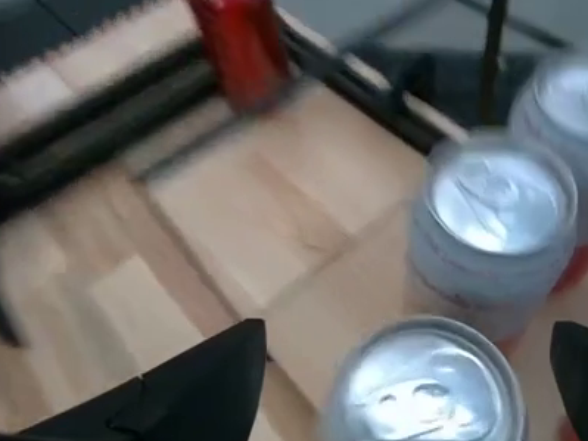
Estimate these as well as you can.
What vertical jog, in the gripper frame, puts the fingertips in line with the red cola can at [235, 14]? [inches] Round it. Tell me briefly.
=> Go 4 inches up.
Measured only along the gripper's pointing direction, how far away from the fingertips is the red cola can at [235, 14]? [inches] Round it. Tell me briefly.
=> Roughly 12 inches.
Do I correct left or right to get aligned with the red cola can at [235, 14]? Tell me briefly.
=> Left, I think.
